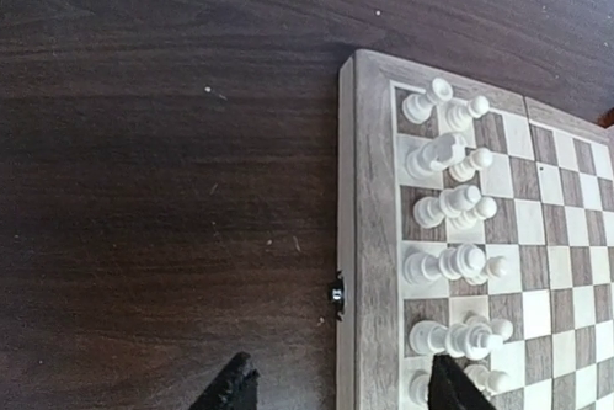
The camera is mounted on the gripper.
- camera-to-small metal latch distance: 21.0 centimeters
- depth at the board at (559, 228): 26.9 centimeters
- the board L/R of the fingertips: right
- sideways move to the small metal latch: 0.3 centimeters left
